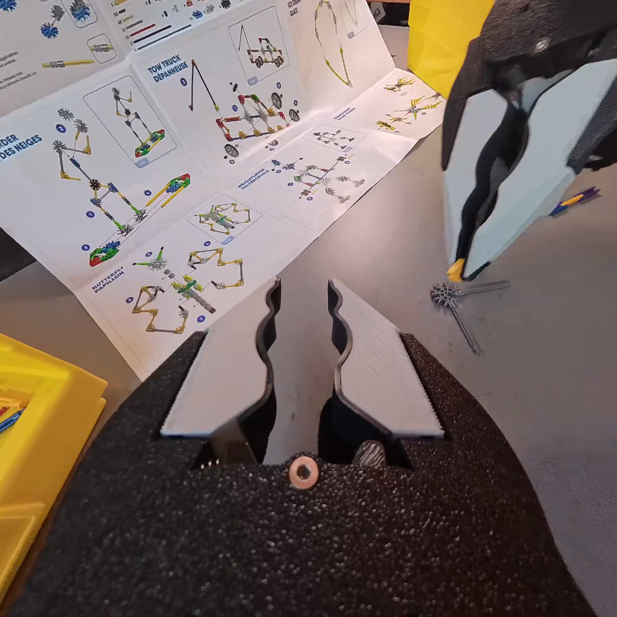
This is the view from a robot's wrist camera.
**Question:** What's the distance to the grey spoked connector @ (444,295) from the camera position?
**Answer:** Depth: 19.4 centimeters.

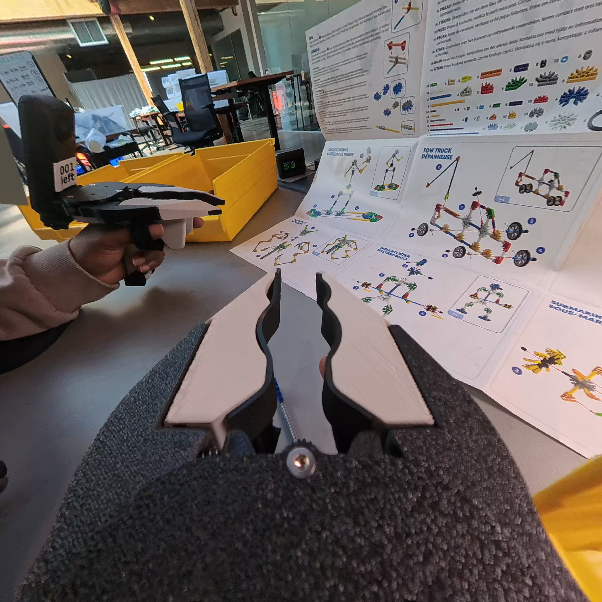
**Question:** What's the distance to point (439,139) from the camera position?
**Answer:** Depth: 30.4 centimeters.

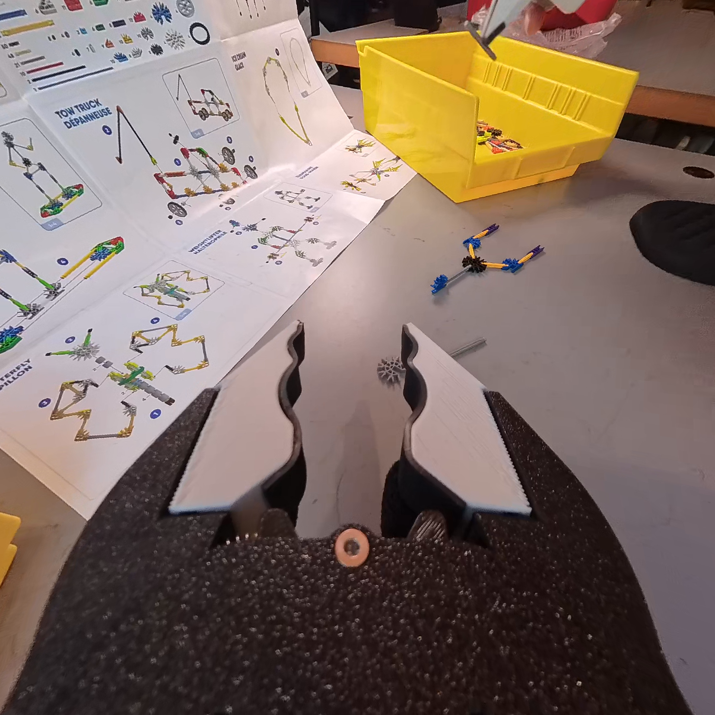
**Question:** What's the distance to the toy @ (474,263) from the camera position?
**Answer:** Depth: 28.4 centimeters.

